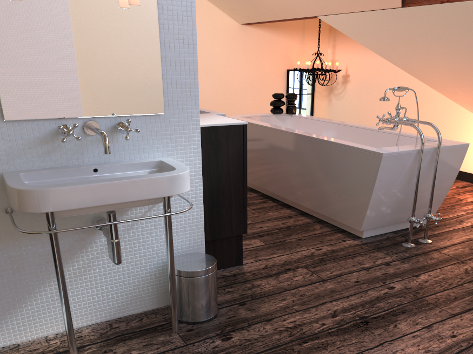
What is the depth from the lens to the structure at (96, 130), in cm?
182.2
